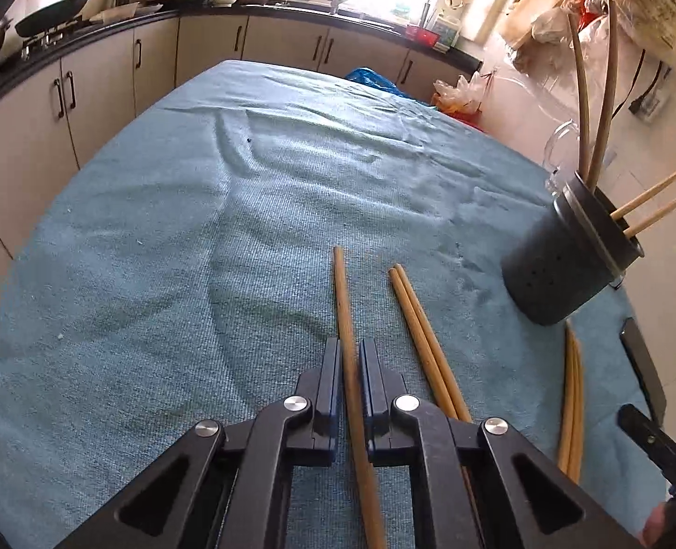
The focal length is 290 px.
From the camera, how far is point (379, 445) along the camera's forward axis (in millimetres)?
67

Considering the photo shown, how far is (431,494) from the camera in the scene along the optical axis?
4.5 centimetres

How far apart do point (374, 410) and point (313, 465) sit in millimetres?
24

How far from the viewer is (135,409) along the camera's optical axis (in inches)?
3.41

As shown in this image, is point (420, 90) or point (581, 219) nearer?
point (581, 219)

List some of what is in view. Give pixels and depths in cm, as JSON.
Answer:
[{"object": "dark utensil holder", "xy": [566, 265], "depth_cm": 14.6}, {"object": "single wooden chopstick", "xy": [343, 297], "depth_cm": 14.4}, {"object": "blue cloth", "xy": [164, 241], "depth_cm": 13.6}]

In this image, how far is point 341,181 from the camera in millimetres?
209

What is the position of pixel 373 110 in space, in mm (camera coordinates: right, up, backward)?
(44, 216, -332)

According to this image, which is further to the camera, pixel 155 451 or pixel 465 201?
pixel 465 201

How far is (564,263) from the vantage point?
0.481 feet

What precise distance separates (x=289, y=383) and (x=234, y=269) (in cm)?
6.3

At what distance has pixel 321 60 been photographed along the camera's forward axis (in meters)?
1.021

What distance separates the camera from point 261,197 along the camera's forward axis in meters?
0.175

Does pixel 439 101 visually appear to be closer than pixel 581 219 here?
No

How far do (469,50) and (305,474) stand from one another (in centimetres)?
171.2

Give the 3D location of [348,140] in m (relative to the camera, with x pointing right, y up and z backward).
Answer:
(0.009, 0.128, -0.254)

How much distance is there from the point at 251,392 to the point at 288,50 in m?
1.366

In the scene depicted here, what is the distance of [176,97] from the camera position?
0.236 m
